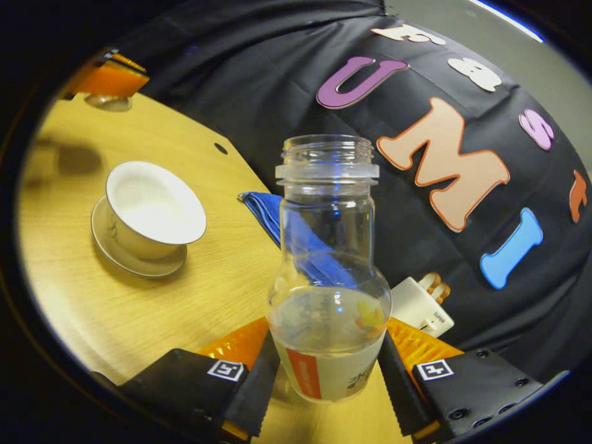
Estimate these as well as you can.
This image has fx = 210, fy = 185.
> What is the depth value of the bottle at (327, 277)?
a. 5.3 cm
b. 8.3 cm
b.
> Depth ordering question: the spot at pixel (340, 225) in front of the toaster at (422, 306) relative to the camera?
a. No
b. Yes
b.
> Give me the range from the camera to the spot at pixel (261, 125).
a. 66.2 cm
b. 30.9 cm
a.
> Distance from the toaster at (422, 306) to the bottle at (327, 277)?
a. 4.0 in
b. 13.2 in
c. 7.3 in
b.
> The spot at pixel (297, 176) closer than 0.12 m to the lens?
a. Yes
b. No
a.
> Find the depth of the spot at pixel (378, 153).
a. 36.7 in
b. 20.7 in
b.
